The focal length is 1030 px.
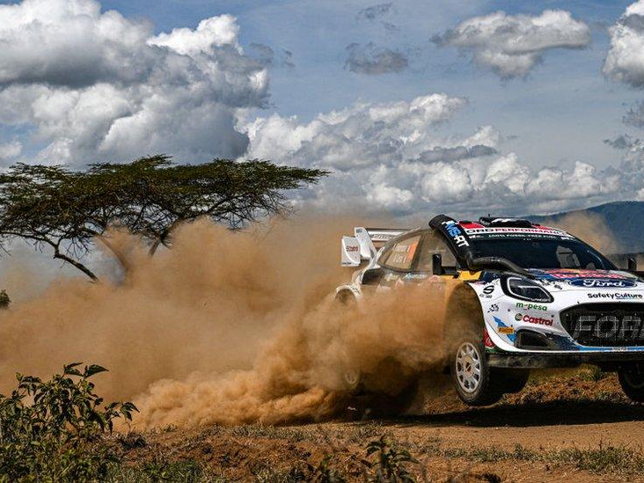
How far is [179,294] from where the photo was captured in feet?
59.0

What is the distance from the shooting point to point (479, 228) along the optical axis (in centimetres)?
1123

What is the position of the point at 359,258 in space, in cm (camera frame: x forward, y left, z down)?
(1307, -48, 21)

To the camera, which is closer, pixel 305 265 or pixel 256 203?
pixel 305 265

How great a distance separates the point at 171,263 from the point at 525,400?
7.88 meters

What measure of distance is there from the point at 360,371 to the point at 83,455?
5.55 metres

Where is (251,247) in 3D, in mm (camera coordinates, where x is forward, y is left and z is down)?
(17900, 1234, 107)

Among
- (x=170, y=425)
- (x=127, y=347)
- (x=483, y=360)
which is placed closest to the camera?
(x=483, y=360)

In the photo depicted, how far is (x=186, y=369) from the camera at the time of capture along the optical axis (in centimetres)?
1566

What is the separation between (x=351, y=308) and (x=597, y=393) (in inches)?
126

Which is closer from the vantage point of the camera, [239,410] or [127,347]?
[239,410]

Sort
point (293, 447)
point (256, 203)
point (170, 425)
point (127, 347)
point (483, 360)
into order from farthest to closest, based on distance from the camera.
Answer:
point (256, 203) > point (127, 347) > point (170, 425) > point (483, 360) > point (293, 447)

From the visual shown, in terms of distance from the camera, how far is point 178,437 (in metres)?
9.71

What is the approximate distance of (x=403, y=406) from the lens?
12.3 m

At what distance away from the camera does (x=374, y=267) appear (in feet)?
40.3

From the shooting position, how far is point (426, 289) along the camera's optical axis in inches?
425

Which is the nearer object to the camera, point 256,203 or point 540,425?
point 540,425

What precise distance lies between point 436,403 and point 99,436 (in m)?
6.05

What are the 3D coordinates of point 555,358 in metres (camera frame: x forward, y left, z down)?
(9.66, -2.20, 1.10)

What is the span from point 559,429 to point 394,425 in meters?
1.95

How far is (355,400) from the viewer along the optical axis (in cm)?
1236

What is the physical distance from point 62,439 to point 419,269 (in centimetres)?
503

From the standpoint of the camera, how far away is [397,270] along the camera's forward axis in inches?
463
